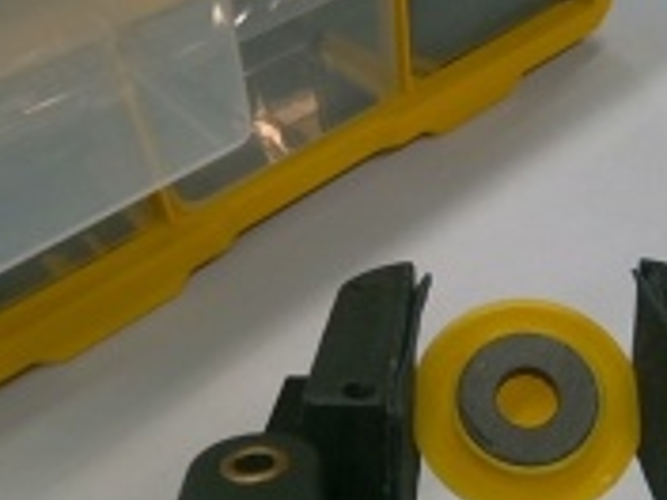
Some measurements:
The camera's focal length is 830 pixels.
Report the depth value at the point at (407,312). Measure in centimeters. Its depth is about 9.2cm.
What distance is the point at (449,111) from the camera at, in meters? Depth: 0.381m.
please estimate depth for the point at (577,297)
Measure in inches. Maybe 12.1in.
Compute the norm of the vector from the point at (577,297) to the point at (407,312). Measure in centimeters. approx 23.2cm
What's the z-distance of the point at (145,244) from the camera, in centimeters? Approximately 31.9cm.
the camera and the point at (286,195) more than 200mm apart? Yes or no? yes
